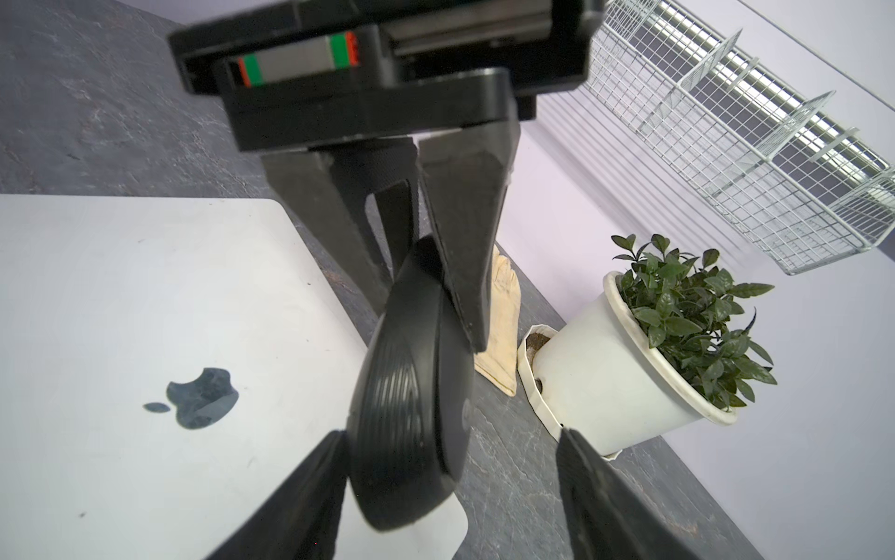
### How far do I shift left or right to line up with the apple logo? Reply in plain English.
The left/right displacement of the apple logo relative to the tool tip is 13.6 centimetres left.

### how much further does the gripper need to advance to be level with the apple logo
Reply in plain English.
For the fingertips to be even with the apple logo, the arm must advance 6.1 centimetres.

